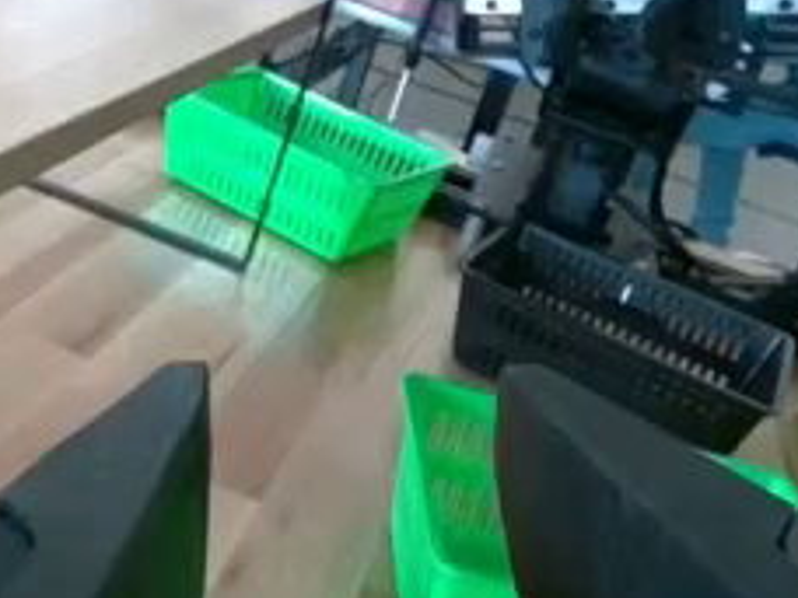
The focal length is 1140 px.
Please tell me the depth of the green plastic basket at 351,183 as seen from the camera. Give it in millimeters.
632 mm
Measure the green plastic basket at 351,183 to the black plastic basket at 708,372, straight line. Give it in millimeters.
221 mm
